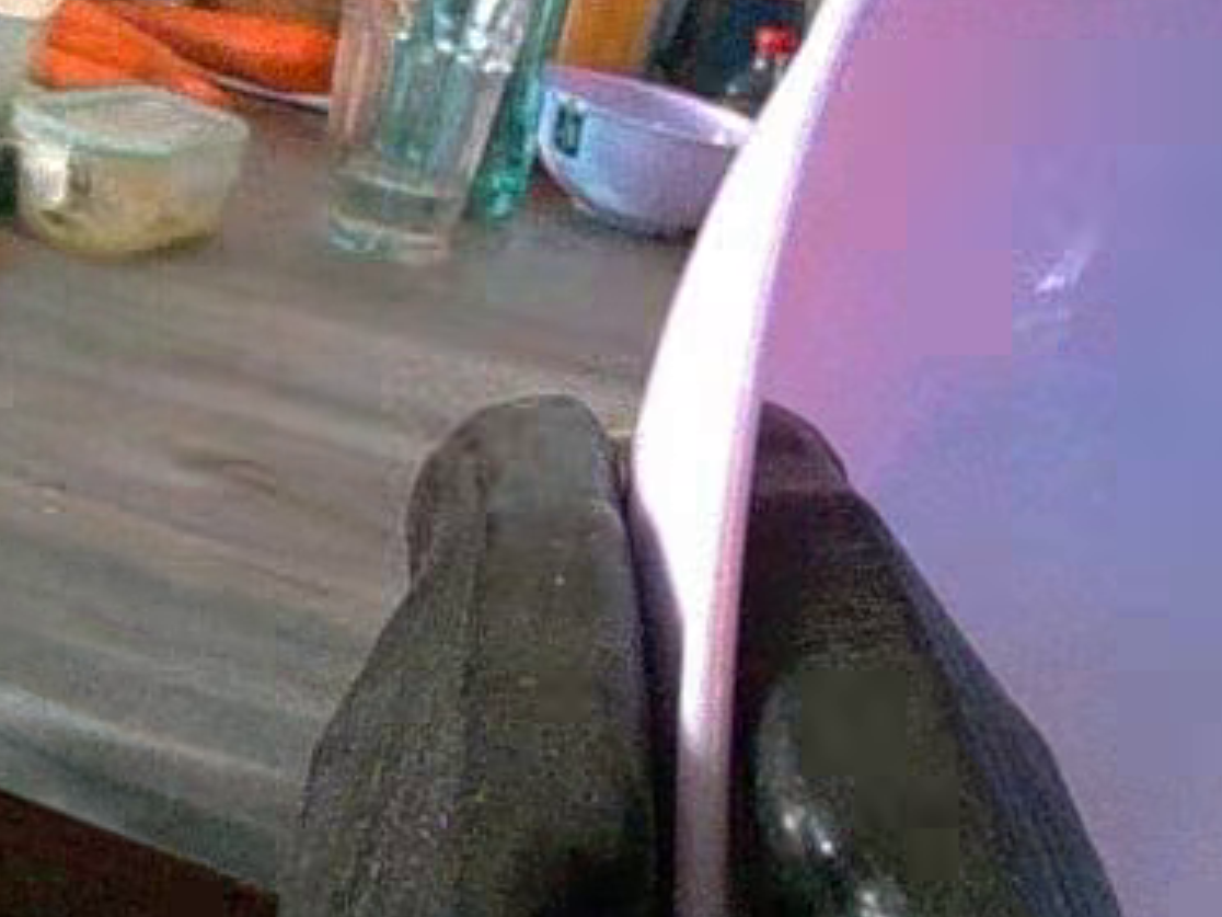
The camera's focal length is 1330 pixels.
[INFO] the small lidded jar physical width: 79 mm
